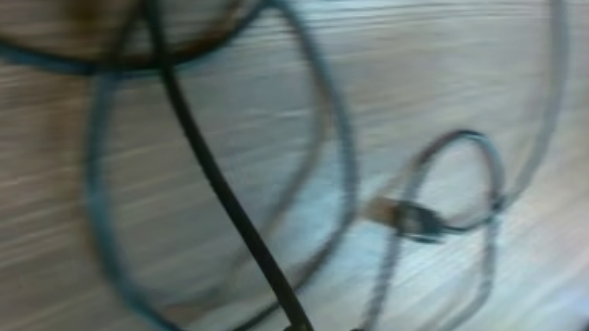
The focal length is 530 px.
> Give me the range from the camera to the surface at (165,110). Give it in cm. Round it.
13 centimeters
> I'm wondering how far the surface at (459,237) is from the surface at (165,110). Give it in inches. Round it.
7 inches
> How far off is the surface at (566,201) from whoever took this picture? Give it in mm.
344 millimeters
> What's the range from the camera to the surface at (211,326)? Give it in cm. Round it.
17 centimeters
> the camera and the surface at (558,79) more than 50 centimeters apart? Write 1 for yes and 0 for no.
0
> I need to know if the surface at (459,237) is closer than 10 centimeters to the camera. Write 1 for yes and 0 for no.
0
